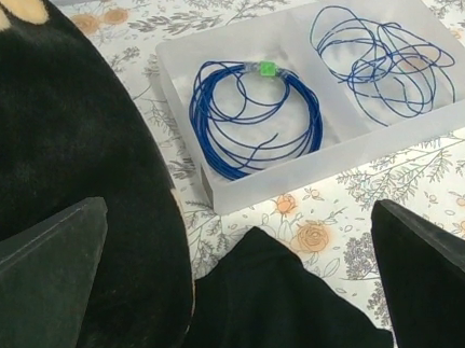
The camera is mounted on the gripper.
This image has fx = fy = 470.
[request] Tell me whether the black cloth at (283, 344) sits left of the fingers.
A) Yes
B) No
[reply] B
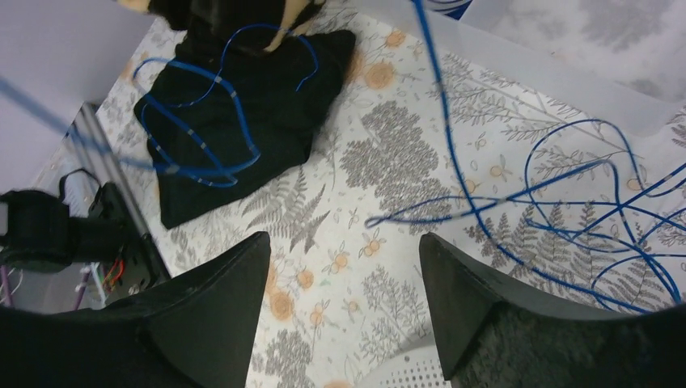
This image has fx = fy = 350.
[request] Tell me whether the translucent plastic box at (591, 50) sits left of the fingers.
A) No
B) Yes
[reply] A
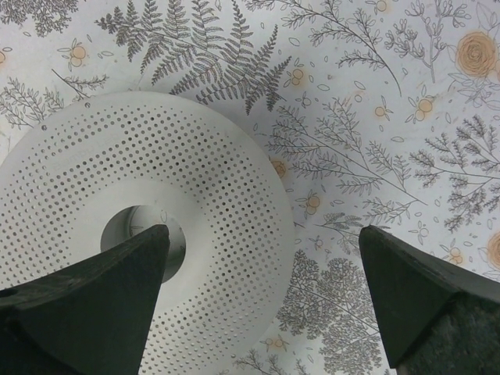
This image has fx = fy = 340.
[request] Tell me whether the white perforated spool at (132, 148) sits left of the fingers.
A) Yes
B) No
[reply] A
